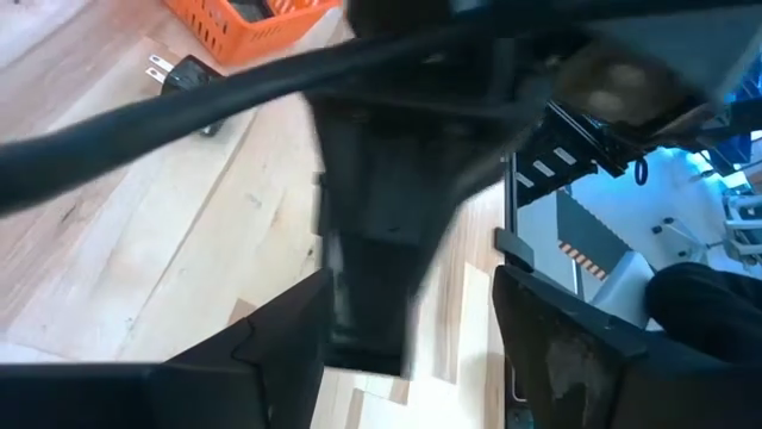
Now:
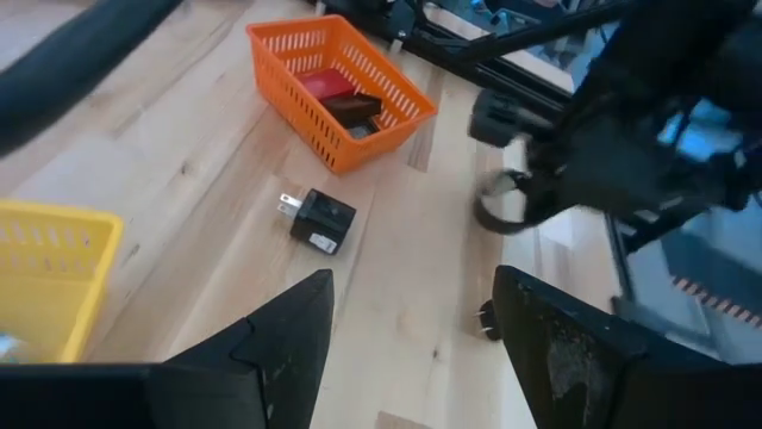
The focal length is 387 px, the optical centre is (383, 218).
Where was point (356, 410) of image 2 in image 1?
[213, 295]
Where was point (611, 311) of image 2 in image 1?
[490, 240]
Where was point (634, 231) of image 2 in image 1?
[530, 184]
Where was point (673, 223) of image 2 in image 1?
[564, 180]
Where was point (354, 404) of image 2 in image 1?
[211, 289]
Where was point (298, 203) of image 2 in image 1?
[170, 67]
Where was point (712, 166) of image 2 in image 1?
[604, 132]
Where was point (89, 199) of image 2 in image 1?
out of view
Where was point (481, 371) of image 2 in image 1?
hidden
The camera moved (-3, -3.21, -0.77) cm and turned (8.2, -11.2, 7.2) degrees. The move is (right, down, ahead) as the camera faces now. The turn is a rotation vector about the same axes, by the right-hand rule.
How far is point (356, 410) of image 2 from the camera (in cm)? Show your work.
In image 1: (213, 295)
Lens distortion: small
With the camera's turn undone = (213, 295) rotated by (-8.2, 11.2, -7.2) degrees = (306, 364)
Parallax in x = 306 - 356 = -50 px
Pixels from centre = 306 - 383 = -77 px
Depth = (focal length × move right - pixels from centre × move ahead) / parallax = (387 × (-3) - (-77) × (-0.77)) / (-50) = (-1161 - 59.29) / (-50) = -1220.29 / (-50) = 24.4 cm
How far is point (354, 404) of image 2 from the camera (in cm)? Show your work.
In image 1: (211, 289)
Lens distortion: small
With the camera's turn undone = (211, 289) rotated by (-8.2, 11.2, -7.2) degrees = (304, 358)
Parallax in x = 304 - 354 = -50 px
Pixels from centre = 304 - 383 = -79 px
Depth = (focal length × move right - pixels from centre × move ahead) / parallax = (387 × (-3) - (-79) × (-0.77)) / (-50) = (-1161 - 60.83) / (-50) = -1221.83 / (-50) = 24.4 cm
